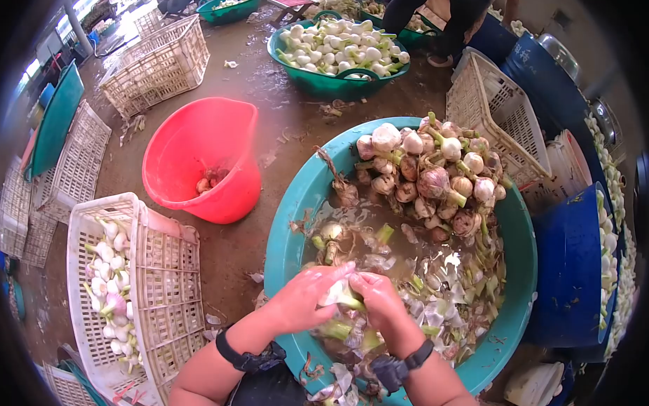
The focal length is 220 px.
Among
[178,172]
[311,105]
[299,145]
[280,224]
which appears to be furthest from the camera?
[311,105]

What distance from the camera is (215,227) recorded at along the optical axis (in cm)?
57.3

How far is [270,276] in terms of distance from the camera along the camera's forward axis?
34.5 cm

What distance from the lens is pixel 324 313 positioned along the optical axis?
0.280 metres

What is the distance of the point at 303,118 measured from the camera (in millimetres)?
723

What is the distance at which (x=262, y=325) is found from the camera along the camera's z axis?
0.781 feet

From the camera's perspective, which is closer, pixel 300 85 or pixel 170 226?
pixel 170 226

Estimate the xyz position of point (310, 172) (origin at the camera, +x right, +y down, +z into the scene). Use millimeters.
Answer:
(-26, -59, 420)

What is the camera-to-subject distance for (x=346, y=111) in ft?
2.466

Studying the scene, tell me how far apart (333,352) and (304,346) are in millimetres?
112

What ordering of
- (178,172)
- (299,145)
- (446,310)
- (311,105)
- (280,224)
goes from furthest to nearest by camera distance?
(311,105) → (299,145) → (178,172) → (446,310) → (280,224)

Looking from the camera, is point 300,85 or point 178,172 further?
point 300,85

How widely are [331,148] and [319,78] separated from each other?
34.6cm

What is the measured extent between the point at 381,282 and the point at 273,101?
709 mm

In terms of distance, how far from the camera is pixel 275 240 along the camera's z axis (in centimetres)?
37.1

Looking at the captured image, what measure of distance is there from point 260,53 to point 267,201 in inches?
31.32

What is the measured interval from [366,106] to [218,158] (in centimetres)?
57.4

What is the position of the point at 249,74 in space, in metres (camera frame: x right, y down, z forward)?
(-0.332, -0.578, 0.796)

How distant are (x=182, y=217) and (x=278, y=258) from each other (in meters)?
0.432

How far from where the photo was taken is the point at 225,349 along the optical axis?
216 mm

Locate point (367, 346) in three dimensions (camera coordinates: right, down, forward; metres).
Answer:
(0.100, 0.327, 0.407)

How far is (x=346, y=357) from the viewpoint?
0.393 m

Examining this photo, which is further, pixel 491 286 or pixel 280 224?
pixel 491 286
